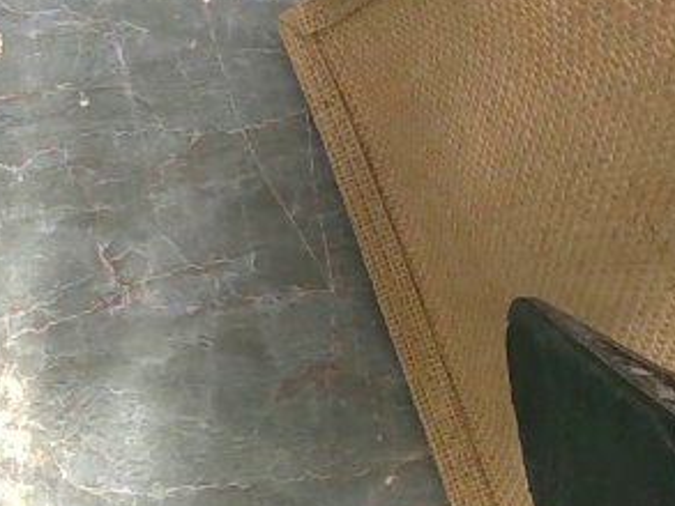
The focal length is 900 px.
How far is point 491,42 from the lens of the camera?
187 millimetres

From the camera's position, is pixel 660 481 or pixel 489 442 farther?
pixel 489 442

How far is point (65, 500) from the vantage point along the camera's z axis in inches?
10.95

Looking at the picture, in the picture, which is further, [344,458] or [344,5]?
[344,458]

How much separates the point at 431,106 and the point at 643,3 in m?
0.100

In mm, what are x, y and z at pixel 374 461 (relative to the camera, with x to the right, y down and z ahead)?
(11, 68, 300)

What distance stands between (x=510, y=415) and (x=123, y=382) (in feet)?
0.391

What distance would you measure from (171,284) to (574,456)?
0.187m

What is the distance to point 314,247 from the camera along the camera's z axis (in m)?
0.298

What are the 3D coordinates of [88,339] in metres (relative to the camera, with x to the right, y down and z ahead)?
(-0.079, 0.027, 0.281)

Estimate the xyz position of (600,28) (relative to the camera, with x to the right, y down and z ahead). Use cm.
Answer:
(4.4, -3.8, 15.3)

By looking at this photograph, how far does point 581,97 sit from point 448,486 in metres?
0.169

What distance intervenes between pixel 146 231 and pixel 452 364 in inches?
4.22

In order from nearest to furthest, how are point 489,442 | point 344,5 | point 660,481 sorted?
point 660,481 → point 344,5 → point 489,442

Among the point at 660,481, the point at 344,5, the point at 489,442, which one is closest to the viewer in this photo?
the point at 660,481

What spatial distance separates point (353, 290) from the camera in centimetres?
30.1

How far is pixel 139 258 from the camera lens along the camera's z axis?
0.936ft

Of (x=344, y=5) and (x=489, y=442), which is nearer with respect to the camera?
(x=344, y=5)

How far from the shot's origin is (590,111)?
16.9 cm

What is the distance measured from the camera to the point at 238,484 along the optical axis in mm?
290

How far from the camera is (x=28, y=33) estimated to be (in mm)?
280

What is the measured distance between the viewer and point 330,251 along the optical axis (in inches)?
11.78

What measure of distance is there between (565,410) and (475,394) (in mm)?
165
